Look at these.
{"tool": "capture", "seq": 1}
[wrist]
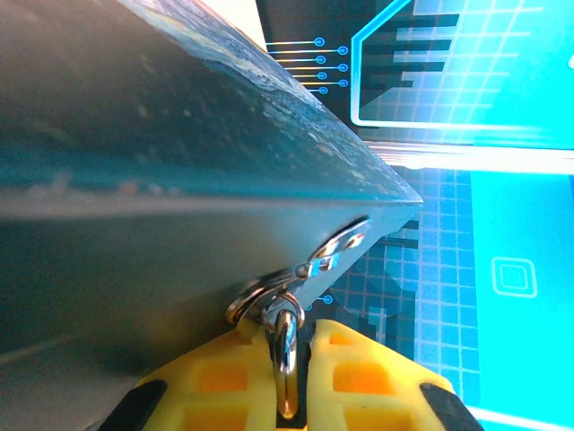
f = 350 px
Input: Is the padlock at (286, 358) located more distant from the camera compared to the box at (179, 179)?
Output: yes
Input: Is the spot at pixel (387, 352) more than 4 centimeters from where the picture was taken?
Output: yes
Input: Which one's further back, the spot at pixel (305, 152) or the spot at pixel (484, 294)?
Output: spot at pixel (484, 294)
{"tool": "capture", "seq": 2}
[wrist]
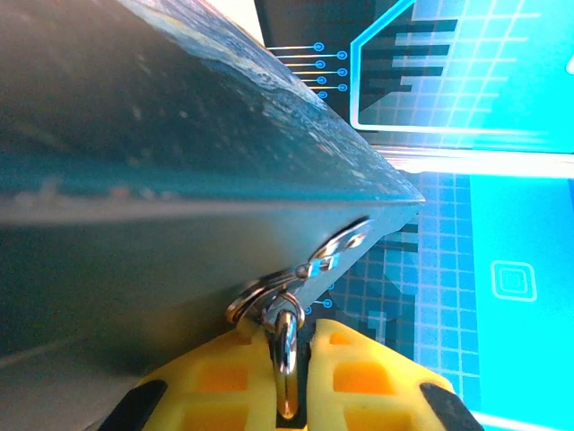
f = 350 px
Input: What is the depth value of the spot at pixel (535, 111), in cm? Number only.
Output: 63.7
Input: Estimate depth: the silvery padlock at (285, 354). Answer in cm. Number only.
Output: 6.9
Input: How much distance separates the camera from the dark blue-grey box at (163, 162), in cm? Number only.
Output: 4.5
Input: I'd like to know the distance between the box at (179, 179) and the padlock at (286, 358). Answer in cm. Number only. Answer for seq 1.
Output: 4.4
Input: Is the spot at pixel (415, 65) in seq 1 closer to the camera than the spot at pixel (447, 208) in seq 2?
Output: yes
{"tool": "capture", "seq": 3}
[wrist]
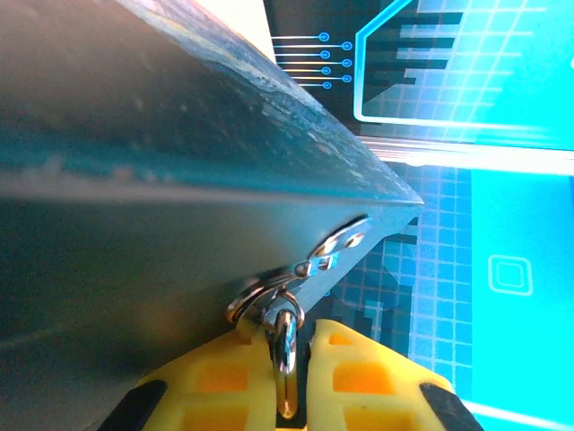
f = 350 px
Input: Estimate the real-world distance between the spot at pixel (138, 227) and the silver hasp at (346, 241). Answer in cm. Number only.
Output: 7.1
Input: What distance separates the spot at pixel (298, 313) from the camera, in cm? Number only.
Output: 8.4
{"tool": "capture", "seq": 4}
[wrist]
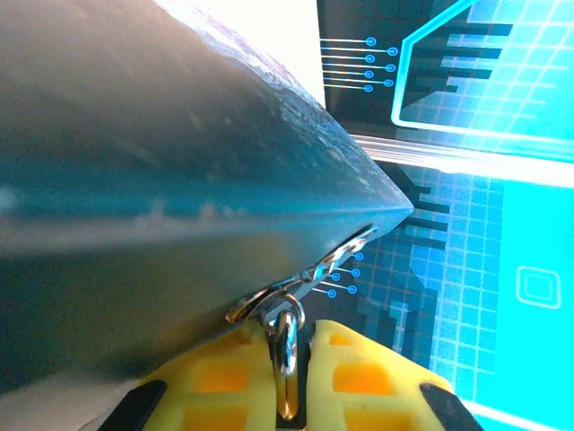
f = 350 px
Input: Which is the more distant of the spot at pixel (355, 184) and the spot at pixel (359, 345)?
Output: spot at pixel (355, 184)
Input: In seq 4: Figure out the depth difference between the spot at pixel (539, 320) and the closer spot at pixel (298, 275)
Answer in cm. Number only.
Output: 55.1
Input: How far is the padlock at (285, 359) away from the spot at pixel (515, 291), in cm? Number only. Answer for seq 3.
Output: 73.5
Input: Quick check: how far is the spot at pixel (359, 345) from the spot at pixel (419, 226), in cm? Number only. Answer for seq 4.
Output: 74.2
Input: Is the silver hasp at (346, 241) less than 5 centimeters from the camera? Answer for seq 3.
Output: no
